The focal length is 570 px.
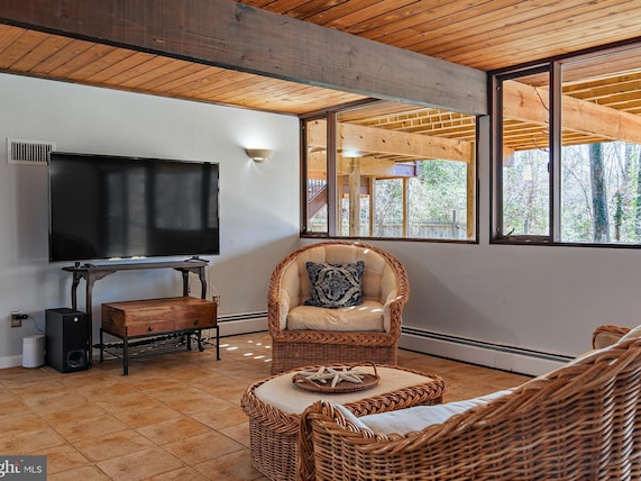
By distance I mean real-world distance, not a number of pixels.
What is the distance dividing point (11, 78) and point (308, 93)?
2.34 m

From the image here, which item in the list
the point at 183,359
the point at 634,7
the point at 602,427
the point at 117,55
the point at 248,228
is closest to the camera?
the point at 602,427

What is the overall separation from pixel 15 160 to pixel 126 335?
5.26ft

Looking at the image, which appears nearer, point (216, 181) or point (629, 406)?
point (629, 406)

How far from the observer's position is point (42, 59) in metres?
4.03

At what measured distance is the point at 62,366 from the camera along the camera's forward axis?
4.17 m

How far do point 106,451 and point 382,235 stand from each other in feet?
10.3

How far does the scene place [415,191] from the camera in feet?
16.2

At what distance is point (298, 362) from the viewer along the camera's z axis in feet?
13.1

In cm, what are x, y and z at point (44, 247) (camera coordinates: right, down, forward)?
(-217, 6, 450)

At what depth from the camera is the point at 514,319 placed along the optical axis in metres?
4.17

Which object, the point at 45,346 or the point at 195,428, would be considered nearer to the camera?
the point at 195,428

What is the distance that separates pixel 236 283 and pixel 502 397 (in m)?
4.76

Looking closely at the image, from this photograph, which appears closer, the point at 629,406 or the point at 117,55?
the point at 629,406

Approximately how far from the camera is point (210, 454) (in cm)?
273

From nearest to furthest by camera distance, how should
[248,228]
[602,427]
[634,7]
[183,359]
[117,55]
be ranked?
[602,427] < [634,7] < [117,55] < [183,359] < [248,228]

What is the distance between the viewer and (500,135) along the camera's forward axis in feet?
14.2

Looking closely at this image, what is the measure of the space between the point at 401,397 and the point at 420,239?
8.49 ft

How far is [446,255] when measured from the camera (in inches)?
183

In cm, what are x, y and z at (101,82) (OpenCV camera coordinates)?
(-179, -129, 468)

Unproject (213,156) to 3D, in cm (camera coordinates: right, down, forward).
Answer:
(-102, -80, 545)

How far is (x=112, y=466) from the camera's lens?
8.49 ft

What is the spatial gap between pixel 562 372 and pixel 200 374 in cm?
354
